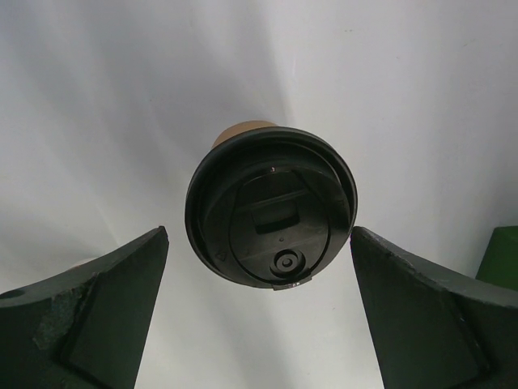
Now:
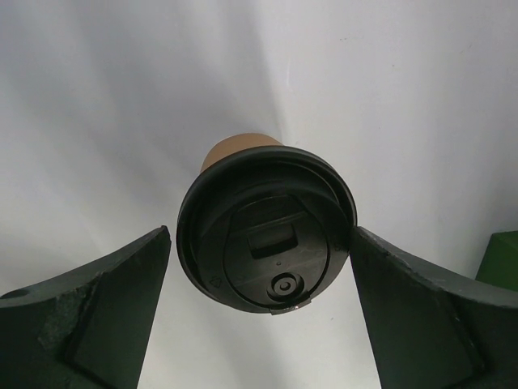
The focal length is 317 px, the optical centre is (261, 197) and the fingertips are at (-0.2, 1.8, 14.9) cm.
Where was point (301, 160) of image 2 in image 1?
[304, 140]
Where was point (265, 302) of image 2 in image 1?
[267, 278]
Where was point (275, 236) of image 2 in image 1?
[278, 212]
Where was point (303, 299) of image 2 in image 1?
[305, 276]
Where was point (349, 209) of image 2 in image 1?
[349, 189]
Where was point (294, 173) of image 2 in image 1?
[297, 152]
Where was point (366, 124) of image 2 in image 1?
[370, 114]
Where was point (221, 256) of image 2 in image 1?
[227, 230]
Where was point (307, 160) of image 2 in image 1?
[309, 141]
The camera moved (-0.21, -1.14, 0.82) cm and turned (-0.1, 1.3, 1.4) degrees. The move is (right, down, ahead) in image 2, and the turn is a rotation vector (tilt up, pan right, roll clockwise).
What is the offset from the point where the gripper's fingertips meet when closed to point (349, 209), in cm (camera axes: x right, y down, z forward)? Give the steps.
In image 1: (349, 189)
Lens distortion: small
Corrected for the turn = (349, 189) rotated by (0.1, -1.3, -1.4) degrees = (341, 186)
Shift in y = 186 - 209 = -23 px
Pixels from centre = 186 - 197 = -11 px
Depth = (focal length · move down - pixels from centre · move ahead) / shift = (317 · (-1.14) - (-11) · 0.82) / (-23) = (-361.38 - (-9.02)) / (-23) = -352.36 / (-23) = 15.3 cm
Right of the camera = (x - centre x) · depth / focal length = (349 - 261) · 15.3 / 317 = 4.2 cm
Down from the camera = (y - centre y) · depth / focal length = (209 - 197) · 15.3 / 317 = 0.6 cm
From the fingertips = (right, down, depth) - fingertips = (4.2, 0.6, 15.3) - (-0.2, 1.8, 14.9) = (4.4, -1.2, 0.4) cm
Between the fingers? maybe
